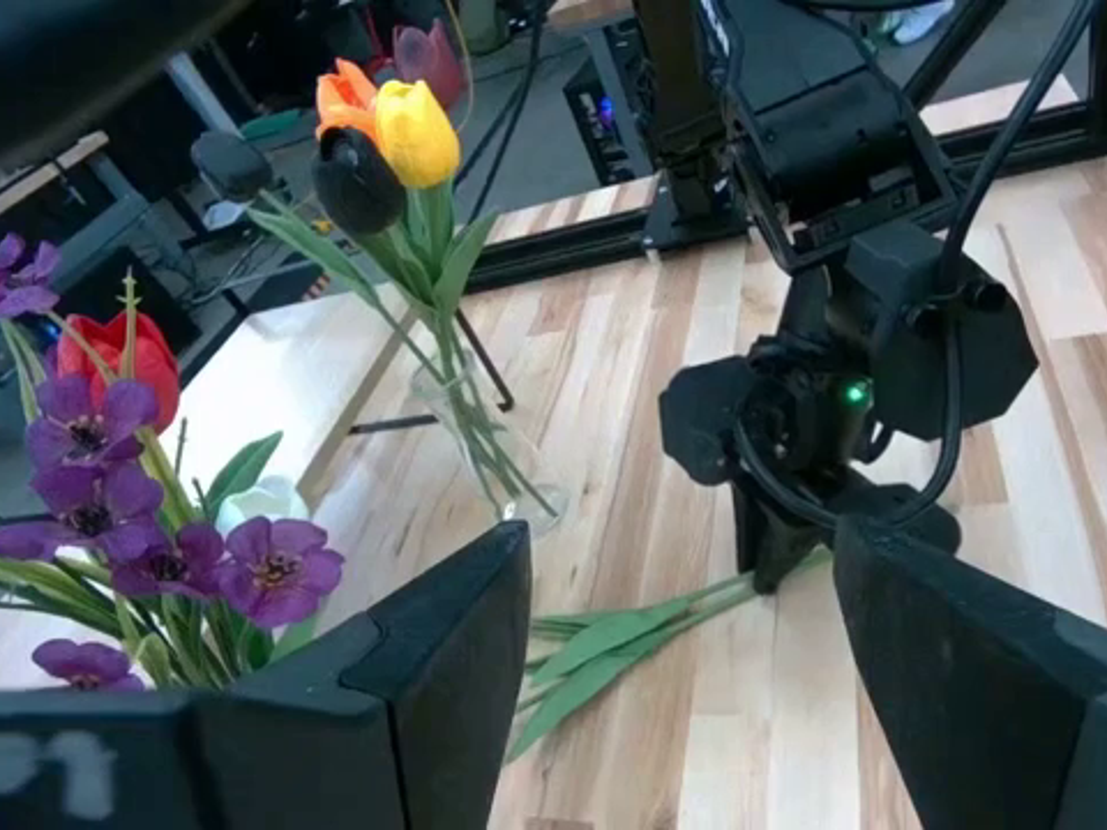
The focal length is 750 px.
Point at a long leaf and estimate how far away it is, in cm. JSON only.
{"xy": [623, 625], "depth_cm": 45.5}
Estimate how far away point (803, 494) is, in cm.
36.3
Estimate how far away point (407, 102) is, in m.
0.319
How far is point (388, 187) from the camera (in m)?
0.315
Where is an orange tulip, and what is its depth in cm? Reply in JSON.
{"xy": [347, 95], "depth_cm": 33.9}
